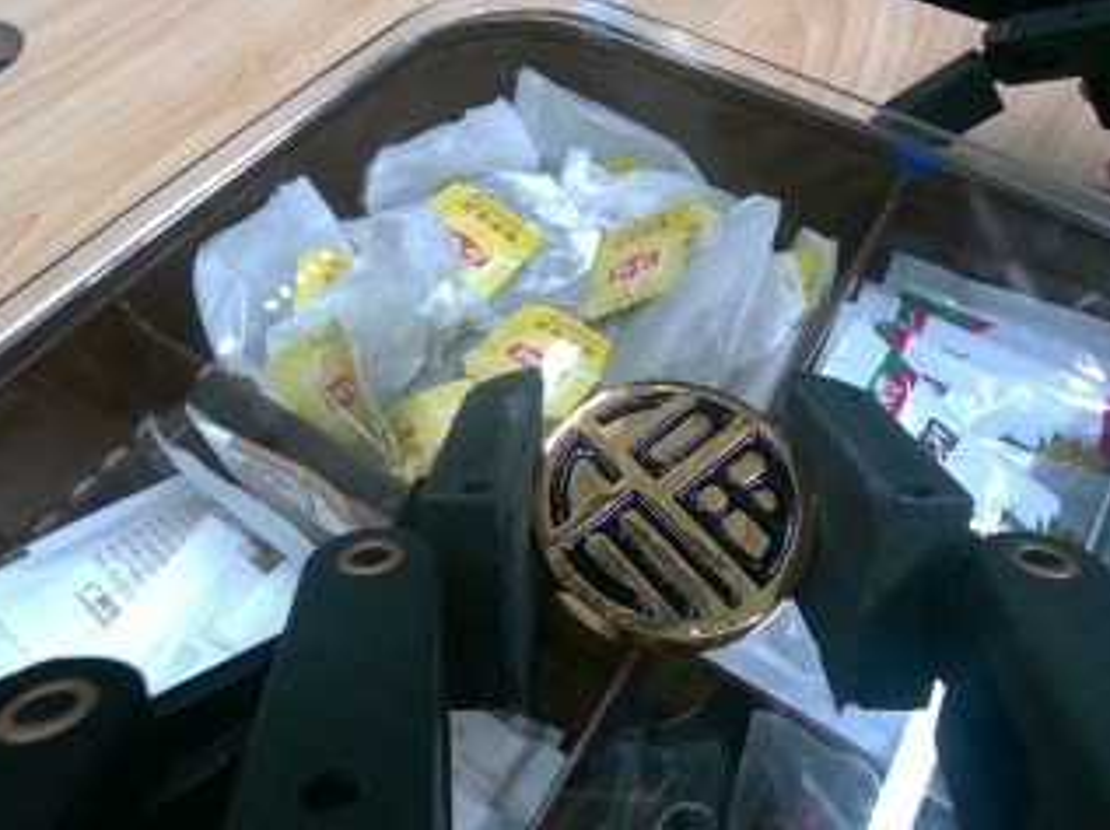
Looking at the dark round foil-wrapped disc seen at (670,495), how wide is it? Best guess: 3.0 centimetres.
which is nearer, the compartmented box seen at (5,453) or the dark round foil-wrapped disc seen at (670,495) I'd say the dark round foil-wrapped disc.
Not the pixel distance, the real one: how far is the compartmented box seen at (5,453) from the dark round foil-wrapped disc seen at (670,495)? Around 13.6 centimetres.
